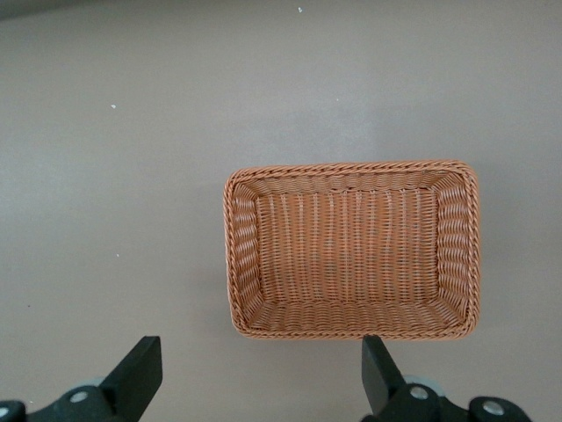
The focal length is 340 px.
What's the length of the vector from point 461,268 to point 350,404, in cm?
I'd say 27.6 cm.
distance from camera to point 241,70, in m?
0.521 m.
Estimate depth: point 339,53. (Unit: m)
0.504 m.
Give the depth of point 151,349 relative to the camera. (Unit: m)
The camera is 0.140 m from point 151,349.
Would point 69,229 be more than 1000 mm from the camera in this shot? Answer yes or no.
no
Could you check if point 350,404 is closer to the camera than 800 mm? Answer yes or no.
yes
